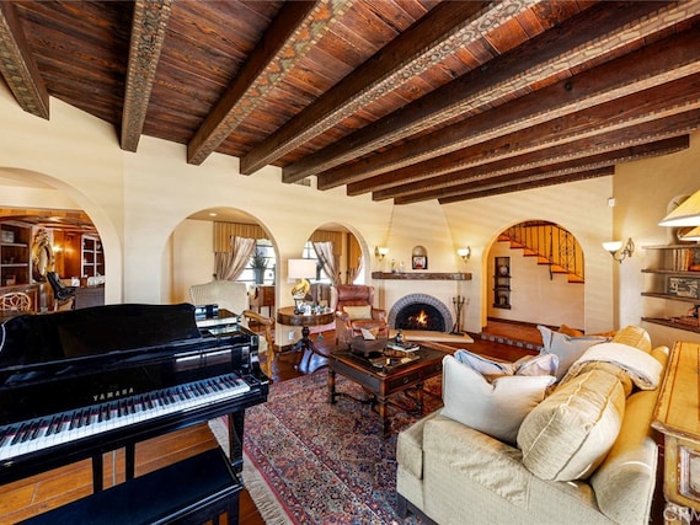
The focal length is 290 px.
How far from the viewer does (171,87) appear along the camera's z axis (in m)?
2.35

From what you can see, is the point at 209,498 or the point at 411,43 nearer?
the point at 209,498

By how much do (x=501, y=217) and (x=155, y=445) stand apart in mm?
5600

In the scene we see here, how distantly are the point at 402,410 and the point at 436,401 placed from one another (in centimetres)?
45

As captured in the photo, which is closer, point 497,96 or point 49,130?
point 497,96

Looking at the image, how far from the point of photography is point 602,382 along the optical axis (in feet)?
4.52

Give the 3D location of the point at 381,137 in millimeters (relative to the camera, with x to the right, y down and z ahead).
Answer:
(305, -1185, 2769)

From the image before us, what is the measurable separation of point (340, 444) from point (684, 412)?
78.2 inches

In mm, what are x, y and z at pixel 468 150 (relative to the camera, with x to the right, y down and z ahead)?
(1342, -1268, 3310)

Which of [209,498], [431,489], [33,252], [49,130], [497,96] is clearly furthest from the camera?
[33,252]

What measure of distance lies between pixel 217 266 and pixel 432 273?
479 cm

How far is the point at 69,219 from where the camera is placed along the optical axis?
5.13m

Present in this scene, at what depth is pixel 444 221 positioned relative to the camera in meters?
6.02

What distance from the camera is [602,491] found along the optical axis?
3.44 ft

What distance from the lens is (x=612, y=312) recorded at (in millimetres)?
4068

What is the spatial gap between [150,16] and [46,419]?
191cm

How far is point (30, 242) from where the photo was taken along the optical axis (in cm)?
568

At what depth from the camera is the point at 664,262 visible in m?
3.38

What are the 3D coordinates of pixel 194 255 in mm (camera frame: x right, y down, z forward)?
(-3421, -160, 6520)

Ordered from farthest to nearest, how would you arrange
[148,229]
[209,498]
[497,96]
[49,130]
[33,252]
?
[33,252] > [148,229] > [49,130] > [497,96] > [209,498]

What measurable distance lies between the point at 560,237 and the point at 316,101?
6257 millimetres

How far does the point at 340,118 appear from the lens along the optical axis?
2.37 m

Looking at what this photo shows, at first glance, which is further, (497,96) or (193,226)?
(193,226)
